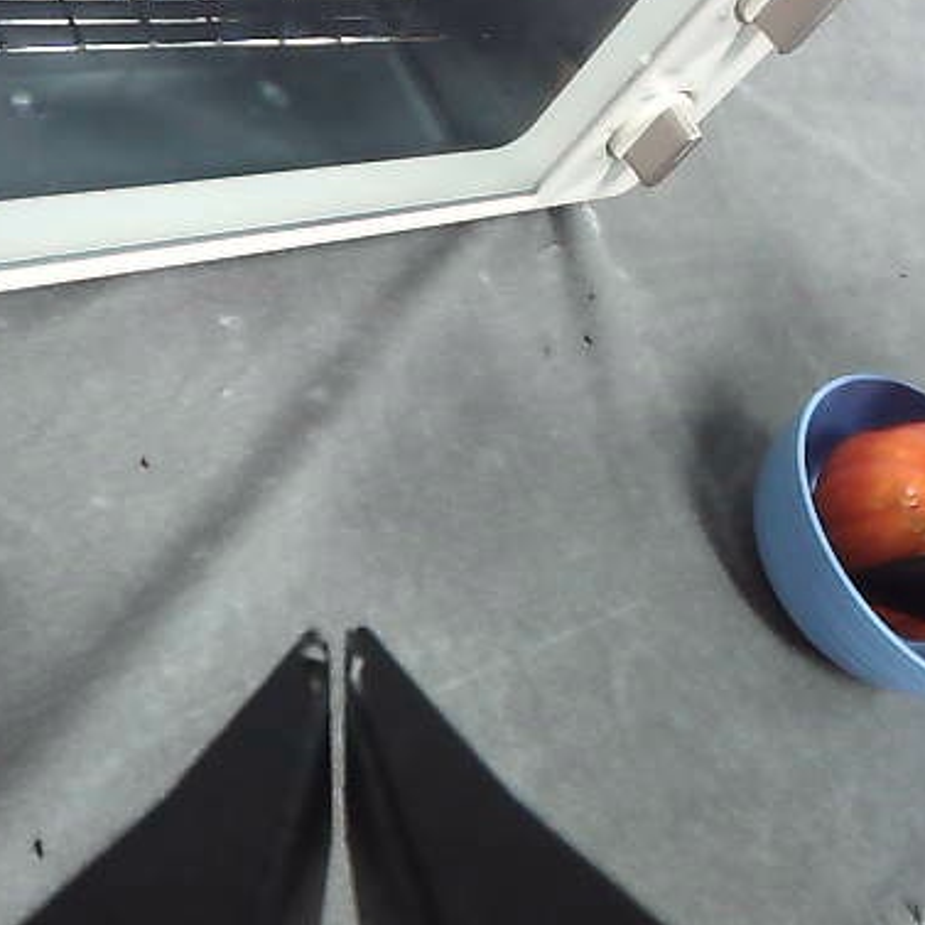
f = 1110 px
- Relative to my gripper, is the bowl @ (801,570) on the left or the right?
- Right
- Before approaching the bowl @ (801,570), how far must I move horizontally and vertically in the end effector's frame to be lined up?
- Right: 17.3 cm, down: 13.7 cm
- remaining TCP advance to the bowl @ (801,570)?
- 25.7 cm
